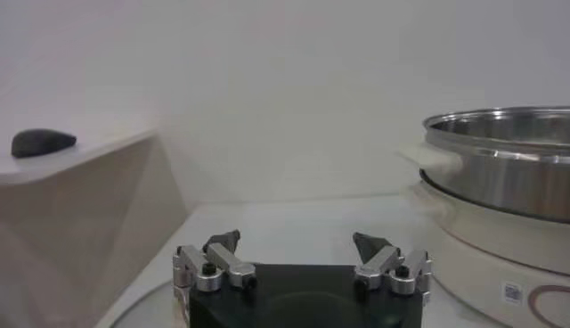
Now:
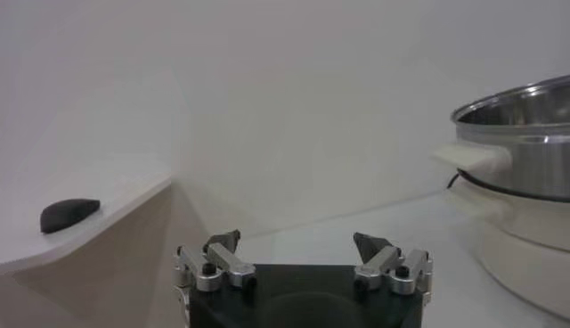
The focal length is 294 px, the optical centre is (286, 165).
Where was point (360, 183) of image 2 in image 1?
[333, 171]
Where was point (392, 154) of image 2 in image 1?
[368, 150]
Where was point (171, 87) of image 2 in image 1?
[168, 41]
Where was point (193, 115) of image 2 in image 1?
[185, 73]
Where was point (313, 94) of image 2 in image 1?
[305, 77]
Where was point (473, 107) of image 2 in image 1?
[445, 118]
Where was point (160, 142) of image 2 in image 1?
[147, 93]
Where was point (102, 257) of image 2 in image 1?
[68, 196]
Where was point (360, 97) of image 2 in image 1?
[349, 90]
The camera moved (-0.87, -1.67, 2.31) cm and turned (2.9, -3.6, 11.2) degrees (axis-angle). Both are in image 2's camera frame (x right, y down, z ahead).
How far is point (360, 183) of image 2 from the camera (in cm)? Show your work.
Same point in image 1: (333, 171)
Lens distortion: small
Corrected for the turn = (333, 171) rotated by (-2.9, 3.6, -11.2) degrees = (354, 175)
Disparity in y = 175 - 183 = -8 px, too small to triangulate
Depth ≈ 67.8 cm
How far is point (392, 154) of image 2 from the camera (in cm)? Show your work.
Same point in image 1: (368, 150)
Lens distortion: small
Corrected for the turn = (368, 150) rotated by (-2.9, 3.6, -11.2) degrees = (385, 147)
Disparity in x = 385 - 392 = -7 px, too small to triangulate
Depth ≈ 65.7 cm
